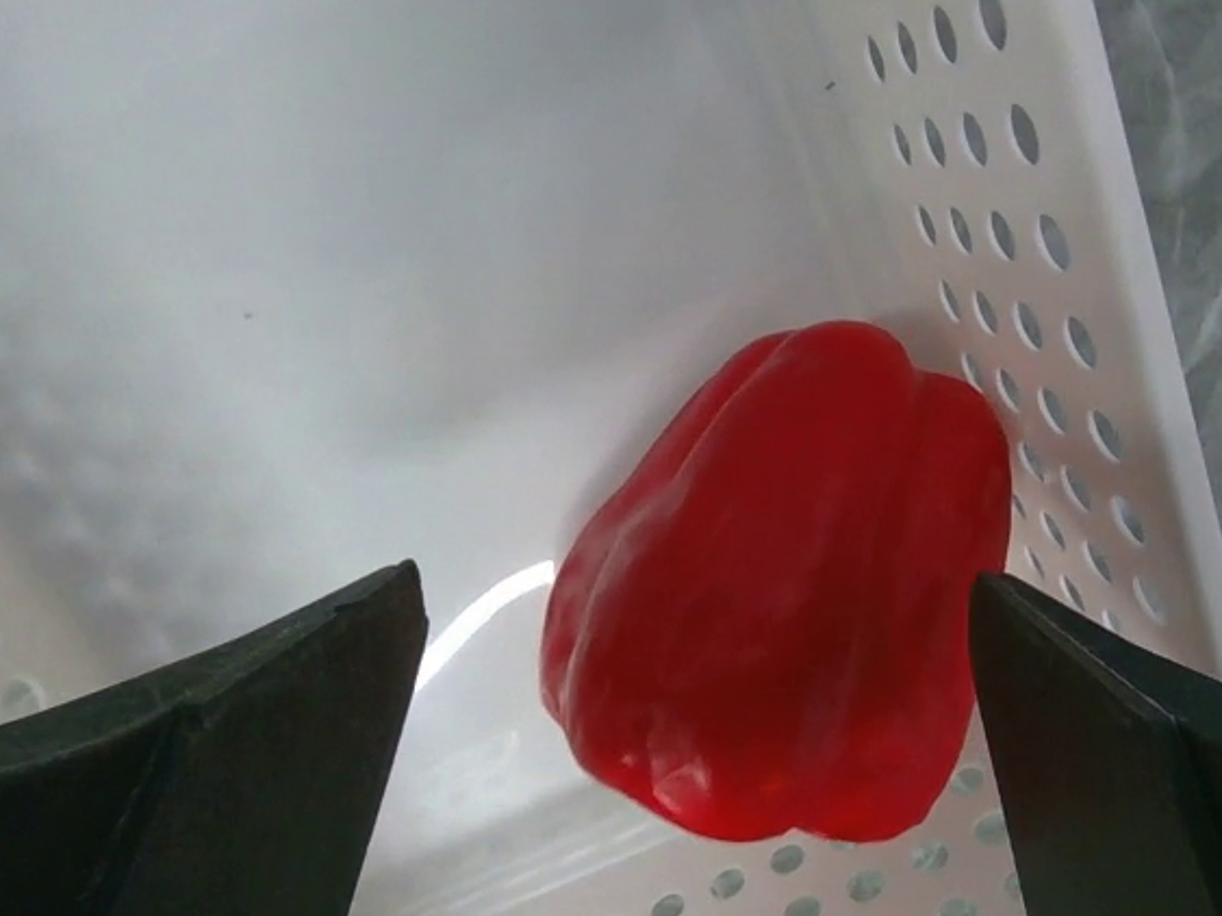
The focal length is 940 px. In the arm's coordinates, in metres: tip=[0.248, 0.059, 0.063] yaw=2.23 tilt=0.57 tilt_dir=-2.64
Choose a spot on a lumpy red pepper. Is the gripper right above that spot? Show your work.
Lumpy red pepper: at (758, 667)
Going straight down, the gripper lands at: (696, 591)
Error right in the picture ≈ 0.007 m
Error up in the picture ≈ -0.006 m
Picture right, in the arm's axes = (cos(yaw), sin(yaw)) = (cos(2.23), sin(2.23)) = (-0.612, 0.790)
Picture up, in the arm's axes = (-sin(yaw), cos(yaw)) = (-0.790, -0.612)
Move = error right · picture right + error up · picture up = 0.007 · (-0.612, 0.790) + (-0.006) · (-0.790, -0.612) = (0.000, 0.009) m
Goal = tip + move = (0.248, 0.059) + (0.000, 0.009) = (0.248, 0.068) m
Length of the move = √(0.000² + 0.009²) = 0.009 m
Lined up (within 0.02 m)? 0.009 < 0.02, so yes
